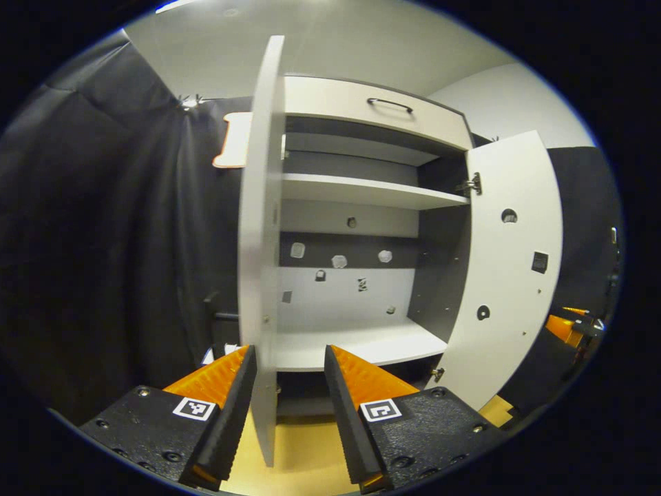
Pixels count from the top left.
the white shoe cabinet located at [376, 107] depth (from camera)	0.39 meters
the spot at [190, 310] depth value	0.75 meters
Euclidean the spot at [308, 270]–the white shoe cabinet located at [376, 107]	0.58 meters
